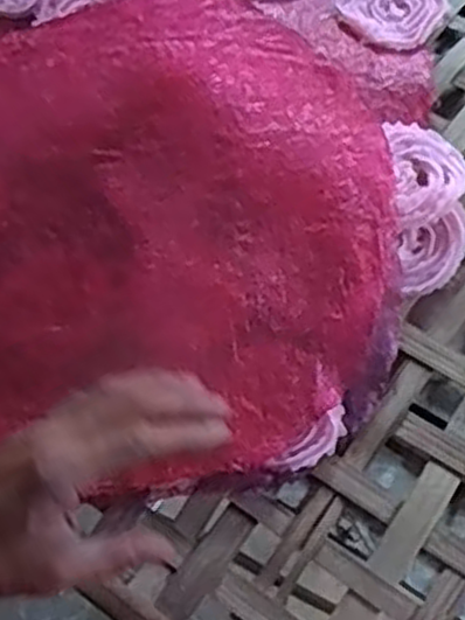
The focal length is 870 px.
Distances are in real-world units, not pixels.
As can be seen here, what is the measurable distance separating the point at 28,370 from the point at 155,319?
0.085 meters

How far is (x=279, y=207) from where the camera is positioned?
53.5 centimetres

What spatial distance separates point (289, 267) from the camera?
52.9 cm

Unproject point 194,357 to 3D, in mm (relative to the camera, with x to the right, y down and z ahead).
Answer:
(-23, 29, 526)

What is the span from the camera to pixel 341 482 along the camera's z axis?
507 mm

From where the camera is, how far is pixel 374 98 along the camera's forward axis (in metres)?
0.569

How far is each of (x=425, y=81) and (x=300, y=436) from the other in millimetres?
257

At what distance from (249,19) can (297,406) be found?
0.251m

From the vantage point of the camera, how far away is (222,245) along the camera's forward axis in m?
0.533

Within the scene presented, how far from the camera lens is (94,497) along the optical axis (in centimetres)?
51.4

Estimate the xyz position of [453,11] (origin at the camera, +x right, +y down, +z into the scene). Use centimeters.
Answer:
(15.7, -21.1, 61.5)

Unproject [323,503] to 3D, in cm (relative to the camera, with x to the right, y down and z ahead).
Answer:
(5.4, 11.4, 50.6)

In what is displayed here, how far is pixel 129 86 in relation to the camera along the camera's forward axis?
1.862 feet

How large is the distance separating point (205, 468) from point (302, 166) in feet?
0.635

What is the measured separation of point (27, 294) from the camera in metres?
0.550

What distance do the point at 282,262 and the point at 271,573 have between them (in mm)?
185

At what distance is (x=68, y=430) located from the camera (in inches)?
16.87
